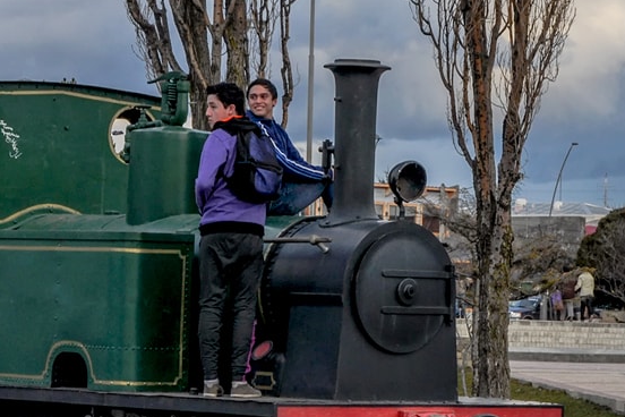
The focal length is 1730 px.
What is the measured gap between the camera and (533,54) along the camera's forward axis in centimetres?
1733

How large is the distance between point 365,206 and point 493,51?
26.1ft

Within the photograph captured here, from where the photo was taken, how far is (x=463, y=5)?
17356mm

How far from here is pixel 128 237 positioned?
10.1 m

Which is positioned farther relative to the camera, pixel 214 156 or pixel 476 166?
pixel 476 166

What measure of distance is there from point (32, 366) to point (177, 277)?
116 centimetres

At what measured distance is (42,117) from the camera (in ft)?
37.0

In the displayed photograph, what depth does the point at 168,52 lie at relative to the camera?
17412mm

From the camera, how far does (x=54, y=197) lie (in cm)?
1133

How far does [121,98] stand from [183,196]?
1.42 metres

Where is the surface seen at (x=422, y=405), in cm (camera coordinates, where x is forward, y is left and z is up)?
(934, -60, -106)

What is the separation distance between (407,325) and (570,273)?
161 feet

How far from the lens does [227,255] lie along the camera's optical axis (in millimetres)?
9550

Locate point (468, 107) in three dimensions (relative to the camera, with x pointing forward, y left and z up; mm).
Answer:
(17468, -1581, 1030)

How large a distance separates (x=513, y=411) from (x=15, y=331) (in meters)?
3.18

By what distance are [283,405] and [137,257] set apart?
165 centimetres

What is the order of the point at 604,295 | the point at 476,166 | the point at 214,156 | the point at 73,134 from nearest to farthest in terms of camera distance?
the point at 214,156 < the point at 73,134 < the point at 476,166 < the point at 604,295

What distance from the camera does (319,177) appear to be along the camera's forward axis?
10028 millimetres

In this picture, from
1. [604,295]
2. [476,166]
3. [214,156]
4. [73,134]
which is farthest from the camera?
[604,295]

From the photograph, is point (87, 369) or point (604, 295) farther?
point (604, 295)

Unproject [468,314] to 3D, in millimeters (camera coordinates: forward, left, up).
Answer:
(37453, -3384, -2303)

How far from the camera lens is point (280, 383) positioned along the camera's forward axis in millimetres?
9728
